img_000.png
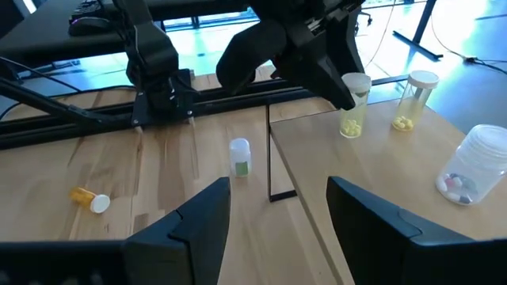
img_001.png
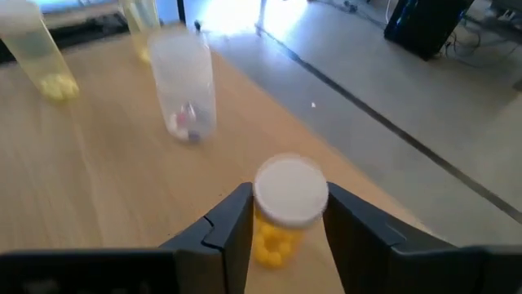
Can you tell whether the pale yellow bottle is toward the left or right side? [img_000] right
